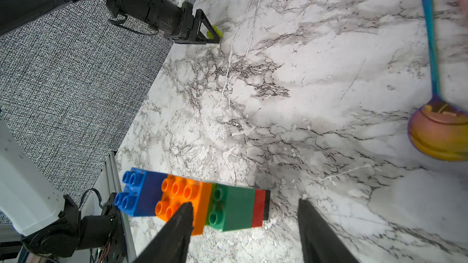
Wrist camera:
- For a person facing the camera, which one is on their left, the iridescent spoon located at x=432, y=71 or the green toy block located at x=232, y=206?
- the iridescent spoon
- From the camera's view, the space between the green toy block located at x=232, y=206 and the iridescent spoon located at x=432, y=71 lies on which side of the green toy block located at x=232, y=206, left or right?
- right
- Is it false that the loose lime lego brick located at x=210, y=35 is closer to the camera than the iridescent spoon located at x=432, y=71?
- yes
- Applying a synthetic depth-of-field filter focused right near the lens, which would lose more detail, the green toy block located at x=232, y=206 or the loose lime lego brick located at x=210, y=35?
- the loose lime lego brick
